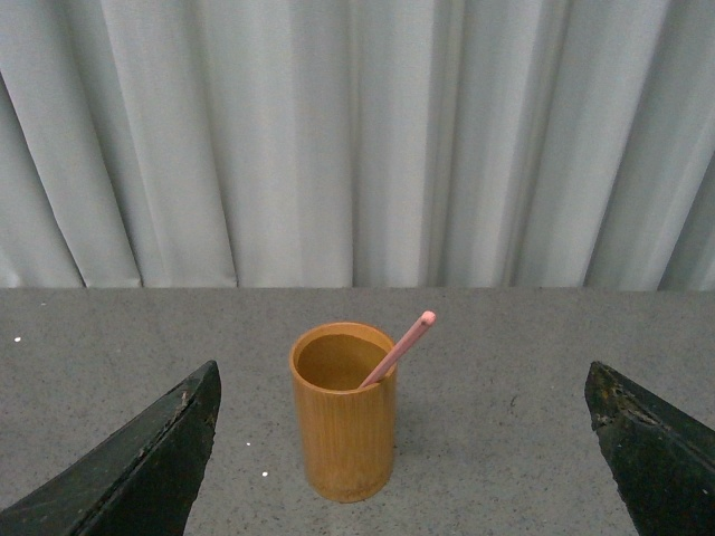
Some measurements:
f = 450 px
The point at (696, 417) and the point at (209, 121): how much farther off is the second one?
Roughly 11.2 cm.
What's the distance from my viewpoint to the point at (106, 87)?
Roughly 54.1 cm.
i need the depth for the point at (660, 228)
Roughly 62.8 cm.
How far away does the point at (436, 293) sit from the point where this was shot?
Roughly 65.2 cm.
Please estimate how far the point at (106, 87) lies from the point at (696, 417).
Roughly 76.3 cm.
